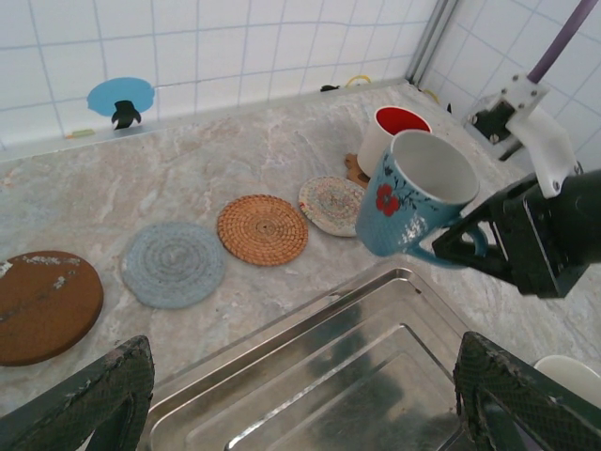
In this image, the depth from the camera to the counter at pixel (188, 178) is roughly 476 millimetres.
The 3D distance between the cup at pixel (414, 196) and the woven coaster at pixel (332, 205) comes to 213 millimetres.
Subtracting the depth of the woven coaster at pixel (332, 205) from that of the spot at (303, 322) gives -119 millimetres.
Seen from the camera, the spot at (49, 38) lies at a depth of 416 millimetres.
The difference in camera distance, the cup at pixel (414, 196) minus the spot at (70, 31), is -144 millimetres.
